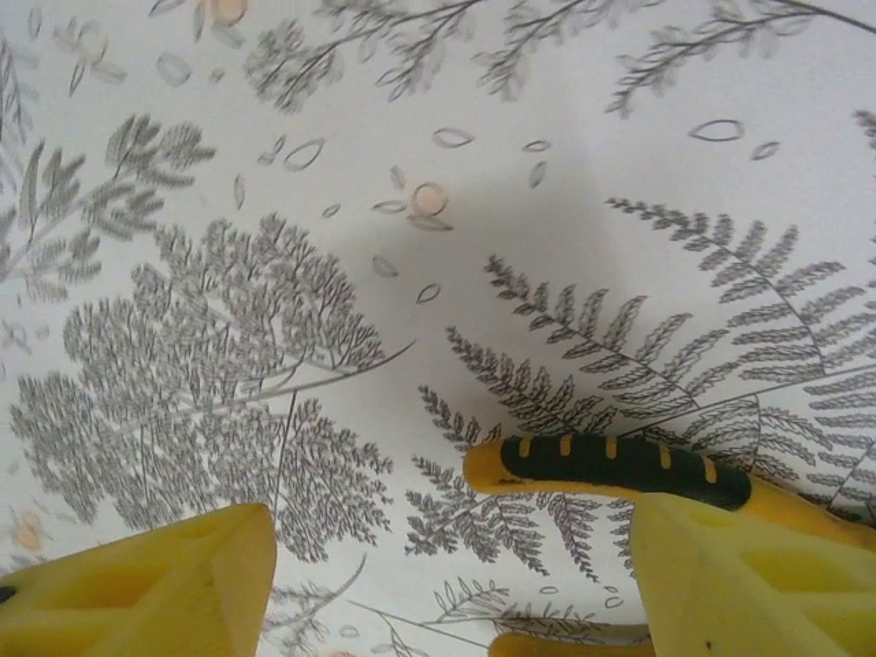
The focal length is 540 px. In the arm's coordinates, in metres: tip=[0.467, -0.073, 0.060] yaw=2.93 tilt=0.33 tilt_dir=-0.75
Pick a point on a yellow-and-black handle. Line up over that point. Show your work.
Yellow-and-black handle: at (616, 466)
Where the gripper would land: (489, 442)
Offset right in the image ≈ 0.028 m
Offset up in the image ≈ -0.001 m
Image right, in the arm's axes = (cos(yaw), sin(yaw)) = (cos(2.93), sin(2.93)) = (-0.978, 0.210)
Image up, in the arm's axes = (-sin(yaw), cos(yaw)) = (-0.210, -0.978)
Move = offset right × image right + offset up × image up = 0.028 × (-0.978, 0.210) + (-0.001) × (-0.210, -0.978) = (-0.027, 0.007) m
Target = tip + move = (0.467, -0.073) + (-0.027, 0.007) = (0.440, -0.066) m
Distance to move = √((-0.027)² + 0.007²) = 0.028 m
Already lined up (within 0.02 m)? 0.028 ≥ 0.02, so no
